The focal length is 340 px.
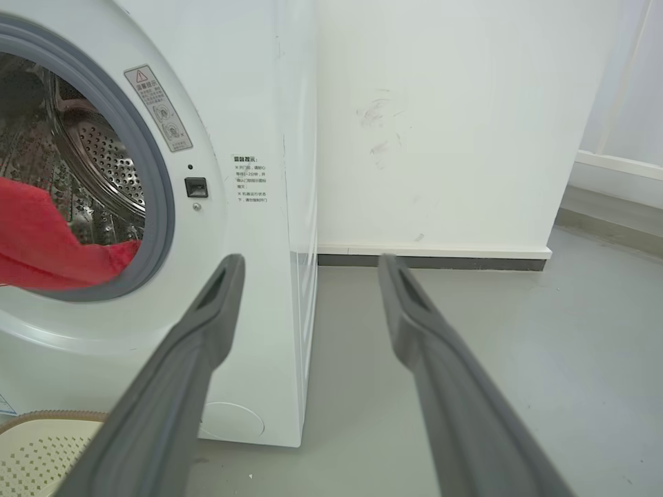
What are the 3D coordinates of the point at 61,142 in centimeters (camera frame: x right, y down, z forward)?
(-59.4, -23.4, 68.7)

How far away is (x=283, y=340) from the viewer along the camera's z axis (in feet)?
1.44

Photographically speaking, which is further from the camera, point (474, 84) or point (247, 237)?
point (474, 84)

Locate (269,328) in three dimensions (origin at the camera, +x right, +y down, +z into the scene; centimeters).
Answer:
(-7.9, 10.1, 42.6)

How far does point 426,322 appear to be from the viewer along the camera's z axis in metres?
0.09

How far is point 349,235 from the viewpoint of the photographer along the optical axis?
3.402ft

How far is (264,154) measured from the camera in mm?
314

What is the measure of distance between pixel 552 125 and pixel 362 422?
2.714 feet

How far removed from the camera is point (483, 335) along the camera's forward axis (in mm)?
844

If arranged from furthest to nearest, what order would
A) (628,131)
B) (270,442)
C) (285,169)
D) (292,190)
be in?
(628,131), (270,442), (292,190), (285,169)

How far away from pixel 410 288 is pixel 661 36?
5.363 ft

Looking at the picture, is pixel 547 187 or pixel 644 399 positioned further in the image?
pixel 547 187

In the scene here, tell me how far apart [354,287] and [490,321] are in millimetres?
360

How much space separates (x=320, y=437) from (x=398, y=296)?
0.61 metres

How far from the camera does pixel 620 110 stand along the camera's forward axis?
4.180 ft

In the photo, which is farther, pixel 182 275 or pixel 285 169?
pixel 182 275

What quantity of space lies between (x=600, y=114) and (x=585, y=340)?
3.135 feet

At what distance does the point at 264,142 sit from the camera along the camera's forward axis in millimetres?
308

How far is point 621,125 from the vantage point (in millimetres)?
1288

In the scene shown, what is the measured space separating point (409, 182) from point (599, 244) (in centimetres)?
78.1

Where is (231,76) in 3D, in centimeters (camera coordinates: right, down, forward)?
(-8.6, -14.7, 28.0)

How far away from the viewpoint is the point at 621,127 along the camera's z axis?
1291mm

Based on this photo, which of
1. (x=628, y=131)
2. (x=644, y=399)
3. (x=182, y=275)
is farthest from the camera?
(x=628, y=131)
